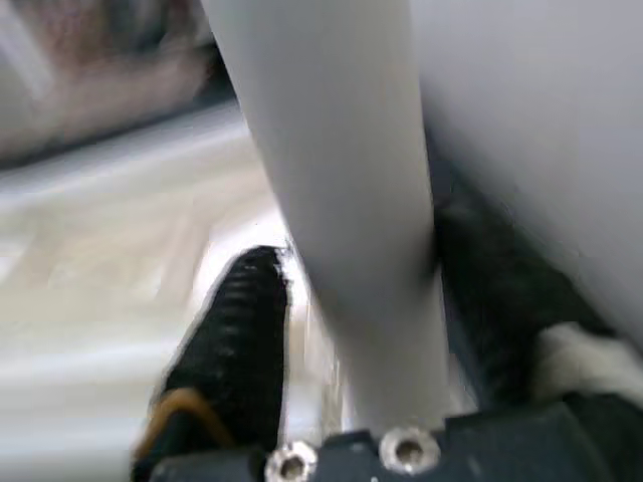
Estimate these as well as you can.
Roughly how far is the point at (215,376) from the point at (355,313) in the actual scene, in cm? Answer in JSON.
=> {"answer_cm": 3.5}
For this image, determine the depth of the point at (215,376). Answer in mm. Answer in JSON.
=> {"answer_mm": 65}
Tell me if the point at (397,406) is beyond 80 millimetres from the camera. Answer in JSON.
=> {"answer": true}
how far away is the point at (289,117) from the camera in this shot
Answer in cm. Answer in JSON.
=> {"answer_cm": 6.8}
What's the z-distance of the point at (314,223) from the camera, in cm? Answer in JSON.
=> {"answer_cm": 7.8}
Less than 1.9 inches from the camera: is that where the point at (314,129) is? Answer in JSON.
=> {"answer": false}
